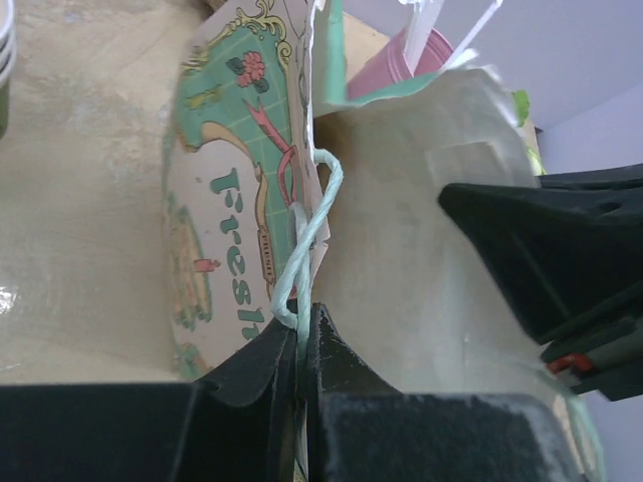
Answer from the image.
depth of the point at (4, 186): 12.1 inches
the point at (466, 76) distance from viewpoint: 6.4 inches
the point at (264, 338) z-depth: 4.0 inches
